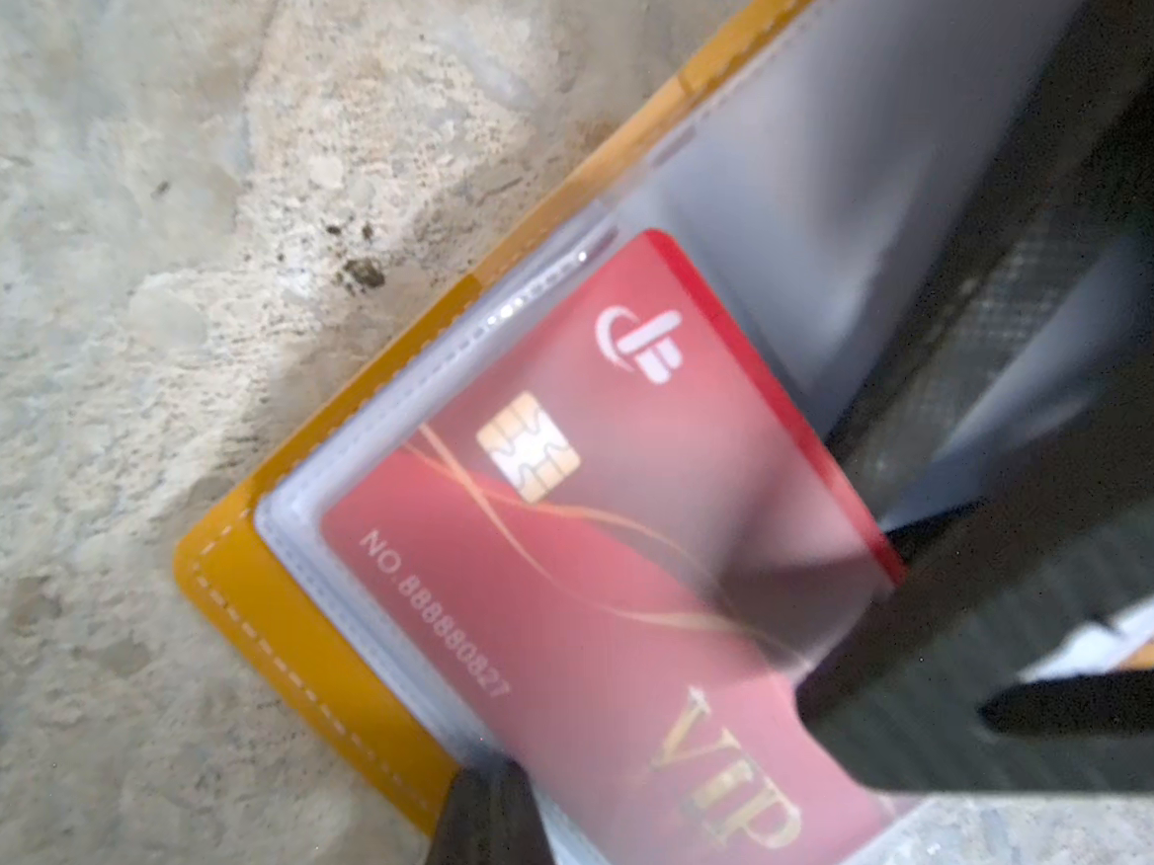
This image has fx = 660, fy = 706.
Input: Suppose the open wallet @ 309,673 stays put and the red card @ 596,560 gets nudged away from it. Seen from the camera, does the red card @ 596,560 slide right or left?
Output: Right.
Input: Mirror the photo across its vertical centre line. From the open wallet @ 309,673, which way is the red card @ 596,560 now, left or right?
Output: Left.
